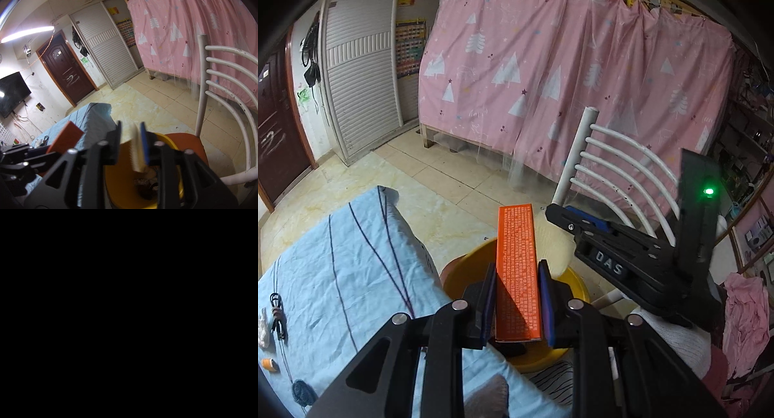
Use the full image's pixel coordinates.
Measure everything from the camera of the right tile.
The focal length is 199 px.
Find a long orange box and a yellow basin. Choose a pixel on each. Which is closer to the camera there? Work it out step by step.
Long orange box: at (518, 270), depth ≈ 11.1 cm
Yellow basin: at (576, 283), depth ≈ 32.7 cm
Compare the depths: 11.1 < 32.7
Closer to the camera: long orange box
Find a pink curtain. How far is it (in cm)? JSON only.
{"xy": [580, 80], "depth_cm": 83.1}
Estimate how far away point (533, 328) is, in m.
0.090
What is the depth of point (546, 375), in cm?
23.5
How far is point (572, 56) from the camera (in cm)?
74.3
